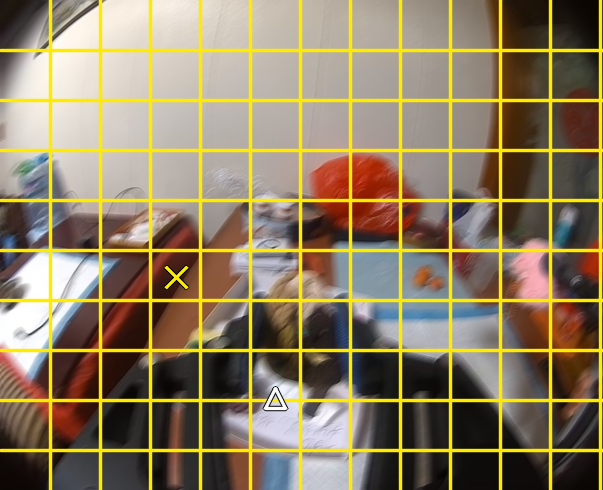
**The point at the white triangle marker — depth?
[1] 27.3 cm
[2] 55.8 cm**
1

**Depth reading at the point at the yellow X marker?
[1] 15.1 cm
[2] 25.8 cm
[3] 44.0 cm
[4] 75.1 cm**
4

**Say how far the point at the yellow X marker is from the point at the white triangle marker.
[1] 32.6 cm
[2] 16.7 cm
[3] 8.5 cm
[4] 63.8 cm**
4

